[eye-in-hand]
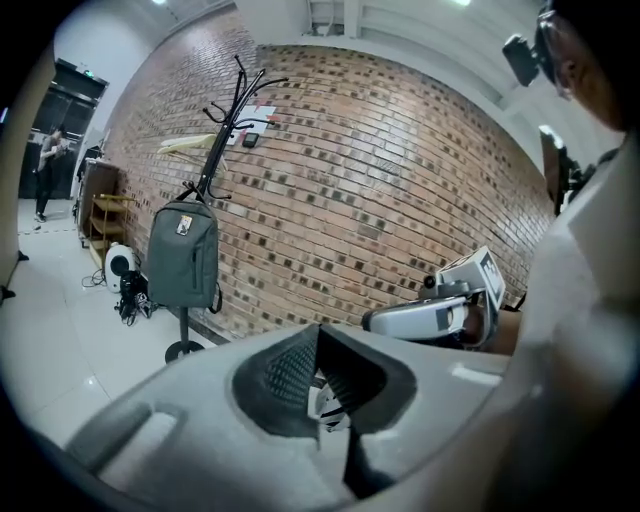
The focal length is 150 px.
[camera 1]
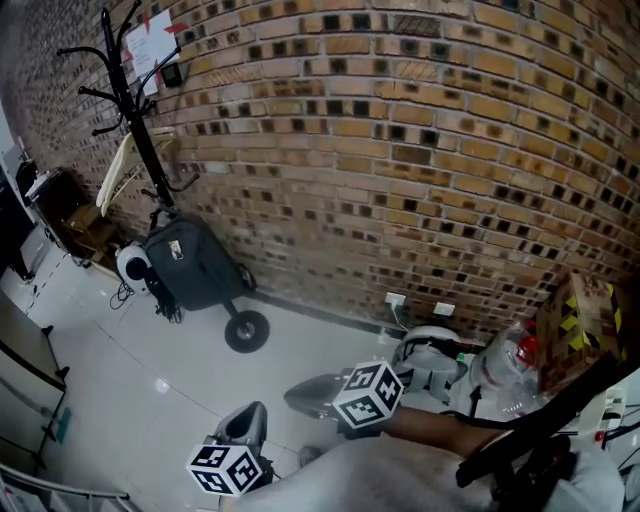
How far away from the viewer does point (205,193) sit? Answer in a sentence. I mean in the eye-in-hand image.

It's 557 mm away.

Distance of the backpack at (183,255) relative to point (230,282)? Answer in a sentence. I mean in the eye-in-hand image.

They're about 440 mm apart.

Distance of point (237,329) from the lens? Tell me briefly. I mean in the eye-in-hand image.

890 mm from the camera.

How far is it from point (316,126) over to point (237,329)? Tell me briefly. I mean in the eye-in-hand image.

About 1358 mm, straight-line.

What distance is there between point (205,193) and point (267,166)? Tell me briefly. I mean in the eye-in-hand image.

Approximately 363 mm.

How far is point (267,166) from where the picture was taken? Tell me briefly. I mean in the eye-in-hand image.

745 mm, roughly.

